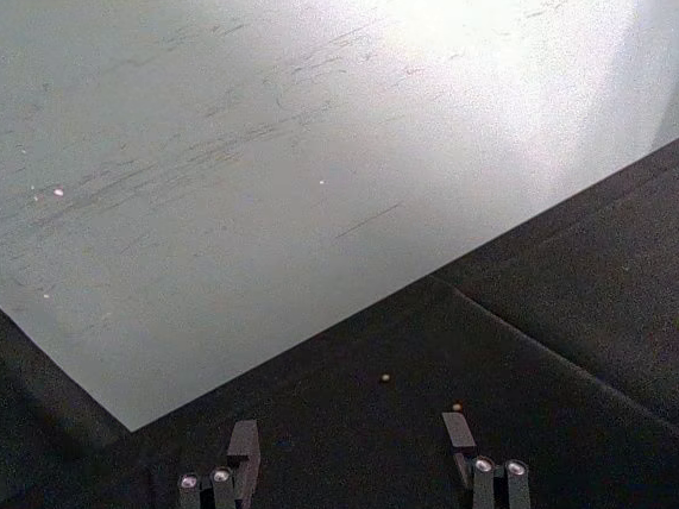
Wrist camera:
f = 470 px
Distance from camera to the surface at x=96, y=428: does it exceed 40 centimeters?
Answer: Yes.
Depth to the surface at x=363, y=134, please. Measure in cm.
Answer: It's 69.1 centimeters away.
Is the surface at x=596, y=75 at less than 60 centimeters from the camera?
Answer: No.
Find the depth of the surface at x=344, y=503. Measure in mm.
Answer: The depth is 276 millimeters.
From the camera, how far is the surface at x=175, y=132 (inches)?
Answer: The camera is 23.7 inches from the surface at x=175, y=132.
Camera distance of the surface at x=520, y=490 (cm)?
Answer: Maybe 15.0 centimeters.
